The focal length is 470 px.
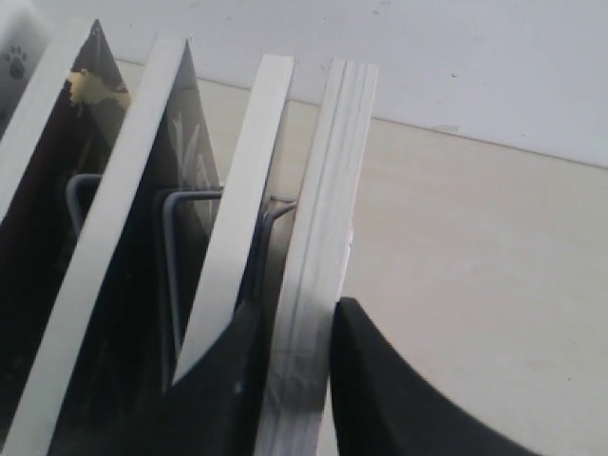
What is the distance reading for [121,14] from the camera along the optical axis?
0.374m

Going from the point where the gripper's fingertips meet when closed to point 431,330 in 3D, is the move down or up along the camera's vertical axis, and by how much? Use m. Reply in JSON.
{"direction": "down", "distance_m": 0.053}

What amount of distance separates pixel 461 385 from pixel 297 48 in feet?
0.868

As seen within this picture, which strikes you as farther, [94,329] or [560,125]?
[560,125]

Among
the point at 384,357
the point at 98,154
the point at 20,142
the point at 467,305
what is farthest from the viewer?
the point at 467,305

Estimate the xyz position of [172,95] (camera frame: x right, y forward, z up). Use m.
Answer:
(-0.043, 0.156, 0.038)

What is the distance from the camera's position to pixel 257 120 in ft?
0.492

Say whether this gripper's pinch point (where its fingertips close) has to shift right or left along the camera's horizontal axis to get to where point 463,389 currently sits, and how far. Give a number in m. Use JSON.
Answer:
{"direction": "right", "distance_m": 0.107}

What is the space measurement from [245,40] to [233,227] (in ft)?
0.871

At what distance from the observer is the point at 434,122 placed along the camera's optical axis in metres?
0.388

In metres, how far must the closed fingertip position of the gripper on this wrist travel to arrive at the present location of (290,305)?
0.008

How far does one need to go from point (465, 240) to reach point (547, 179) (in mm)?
90

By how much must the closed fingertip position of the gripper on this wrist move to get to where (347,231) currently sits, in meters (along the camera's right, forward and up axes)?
(0.013, 0.010, 0.026)

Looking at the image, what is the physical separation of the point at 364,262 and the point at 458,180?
106mm

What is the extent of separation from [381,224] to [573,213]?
14.9cm

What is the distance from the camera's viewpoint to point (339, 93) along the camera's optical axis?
15.2cm

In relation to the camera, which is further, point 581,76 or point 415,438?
point 581,76

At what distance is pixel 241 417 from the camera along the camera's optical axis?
0.244 ft

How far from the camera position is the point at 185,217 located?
0.603ft

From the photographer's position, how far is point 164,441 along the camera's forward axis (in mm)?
61

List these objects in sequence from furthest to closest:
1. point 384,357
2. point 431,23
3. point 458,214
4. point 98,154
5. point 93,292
point 458,214, point 431,23, point 98,154, point 93,292, point 384,357

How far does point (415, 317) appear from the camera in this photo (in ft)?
1.092

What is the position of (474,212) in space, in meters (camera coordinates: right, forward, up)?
(0.134, 0.367, -0.003)

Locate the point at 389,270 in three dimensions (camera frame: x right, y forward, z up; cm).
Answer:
(6.5, 34.8, -4.6)

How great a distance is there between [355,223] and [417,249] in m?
0.050

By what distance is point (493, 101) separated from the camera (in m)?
0.347

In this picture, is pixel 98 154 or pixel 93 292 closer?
pixel 93 292
